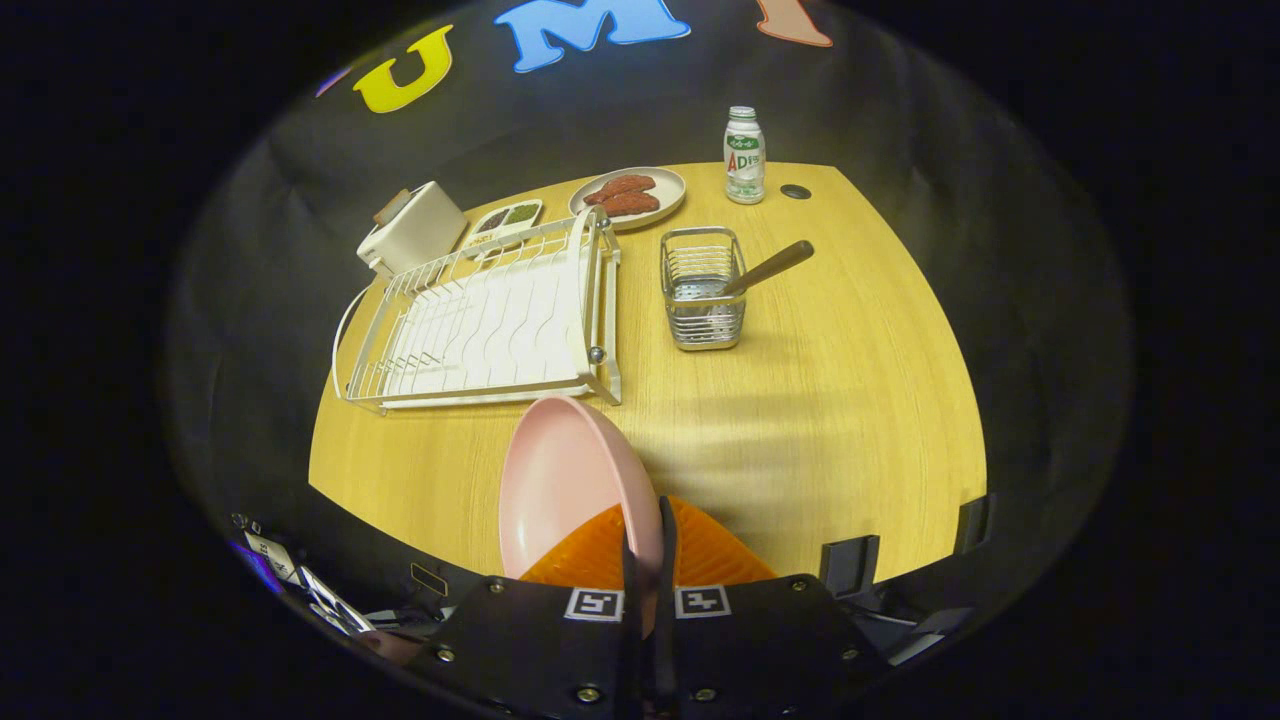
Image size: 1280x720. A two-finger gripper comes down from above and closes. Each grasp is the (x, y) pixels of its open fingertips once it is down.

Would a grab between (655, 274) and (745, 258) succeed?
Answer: Yes

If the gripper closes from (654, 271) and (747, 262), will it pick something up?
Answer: Yes

